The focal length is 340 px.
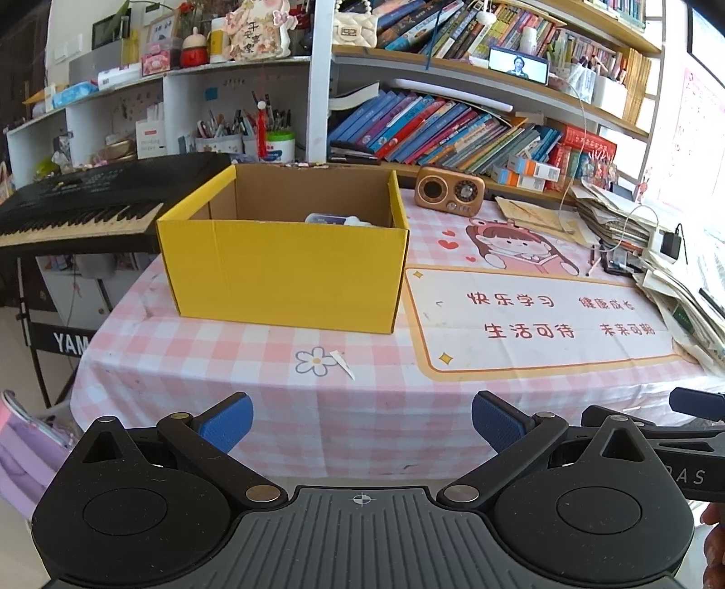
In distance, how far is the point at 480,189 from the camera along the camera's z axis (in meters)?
0.603

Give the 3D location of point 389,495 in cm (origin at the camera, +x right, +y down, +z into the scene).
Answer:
(0.5, 3.6, 6.0)

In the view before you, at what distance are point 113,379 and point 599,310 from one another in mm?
647

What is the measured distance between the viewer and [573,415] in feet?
1.041

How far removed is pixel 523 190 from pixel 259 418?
0.809 m

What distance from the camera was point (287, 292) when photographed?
1.031 ft

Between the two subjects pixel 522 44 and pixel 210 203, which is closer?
pixel 210 203

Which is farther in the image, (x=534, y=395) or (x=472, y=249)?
(x=472, y=249)

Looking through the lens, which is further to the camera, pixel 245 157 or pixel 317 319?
pixel 245 157

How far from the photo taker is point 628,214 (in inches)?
23.47

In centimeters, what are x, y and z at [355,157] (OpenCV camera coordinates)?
(-2.0, -37.4, 75.4)

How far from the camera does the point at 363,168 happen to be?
1.431ft

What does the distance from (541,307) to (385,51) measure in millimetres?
611

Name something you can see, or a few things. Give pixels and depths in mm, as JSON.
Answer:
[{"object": "small white paper scrap", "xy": [343, 364], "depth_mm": 311}, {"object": "yellow cardboard box", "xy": [281, 267], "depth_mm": 296}, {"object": "black keyboard", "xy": [82, 204], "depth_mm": 554}, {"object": "pink checked tablecloth", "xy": [363, 408], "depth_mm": 299}]

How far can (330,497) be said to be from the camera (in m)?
0.059

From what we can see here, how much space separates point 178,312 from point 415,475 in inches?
13.10

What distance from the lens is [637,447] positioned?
63 mm

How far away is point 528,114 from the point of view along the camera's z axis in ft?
2.463
